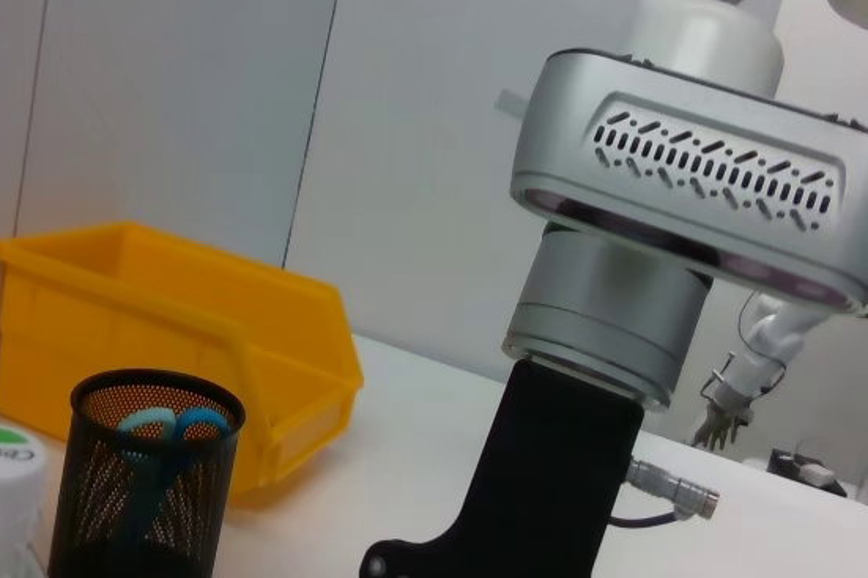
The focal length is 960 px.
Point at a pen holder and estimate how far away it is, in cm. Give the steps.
Position in the image: (140, 492)
Edges: (62, 480), (226, 501)
Apparent size = √((226 − 62)² + (501 − 480)²) = 165 px
Real size ≈ 7.6 cm
Depth = focal length × real size ÷ apparent size = 960 × 7.6 ÷ 165 = 44.2 cm
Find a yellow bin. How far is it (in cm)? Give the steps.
Position in the image: (109, 296)
Edges: (4, 302), (350, 409)
Apparent size = √((350 − 4)² + (409 − 302)²) = 362 px
Real size ≈ 23.6 cm
Depth = focal length × real size ÷ apparent size = 960 × 23.6 ÷ 362 = 62.6 cm
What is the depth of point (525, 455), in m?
0.342
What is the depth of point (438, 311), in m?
0.951
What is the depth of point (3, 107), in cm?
58.6
